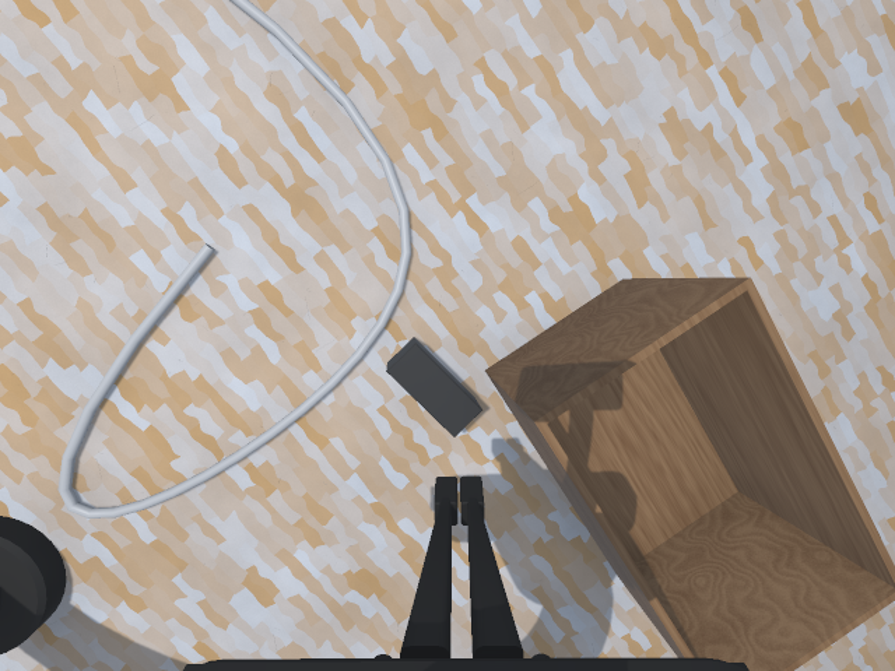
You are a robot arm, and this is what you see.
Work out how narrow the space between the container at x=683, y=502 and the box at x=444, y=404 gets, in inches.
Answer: 0.7
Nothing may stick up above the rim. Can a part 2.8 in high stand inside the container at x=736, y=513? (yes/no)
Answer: yes
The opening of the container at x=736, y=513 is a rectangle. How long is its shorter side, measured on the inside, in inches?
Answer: 4.4
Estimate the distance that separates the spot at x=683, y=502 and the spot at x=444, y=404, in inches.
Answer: 8.4
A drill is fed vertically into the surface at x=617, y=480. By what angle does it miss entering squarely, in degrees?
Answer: 0
